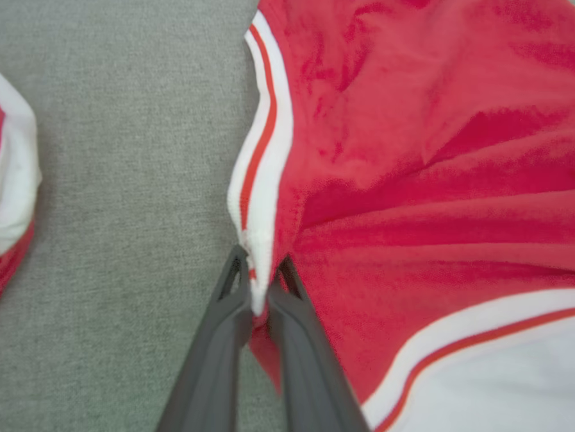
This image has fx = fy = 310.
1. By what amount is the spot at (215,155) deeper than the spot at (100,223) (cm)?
2.1
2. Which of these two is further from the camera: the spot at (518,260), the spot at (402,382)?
spot at (518,260)
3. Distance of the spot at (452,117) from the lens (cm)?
15.9
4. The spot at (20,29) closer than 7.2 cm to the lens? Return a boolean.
false
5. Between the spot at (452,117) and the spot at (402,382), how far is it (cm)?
12.2
